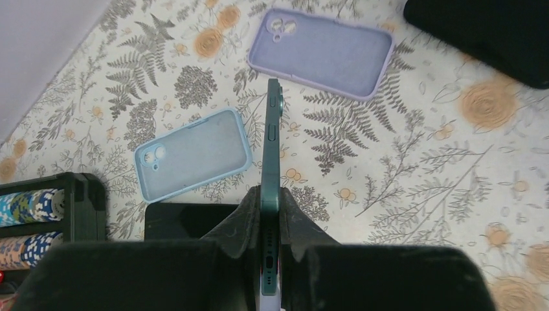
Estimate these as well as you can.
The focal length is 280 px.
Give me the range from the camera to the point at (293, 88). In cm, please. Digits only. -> 31.2
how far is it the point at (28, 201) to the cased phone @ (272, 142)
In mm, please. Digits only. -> 347
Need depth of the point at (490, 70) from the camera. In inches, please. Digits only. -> 10.1
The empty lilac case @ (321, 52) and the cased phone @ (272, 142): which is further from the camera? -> empty lilac case
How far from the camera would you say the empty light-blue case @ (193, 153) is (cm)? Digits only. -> 33.7
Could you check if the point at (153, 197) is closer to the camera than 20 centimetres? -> No.
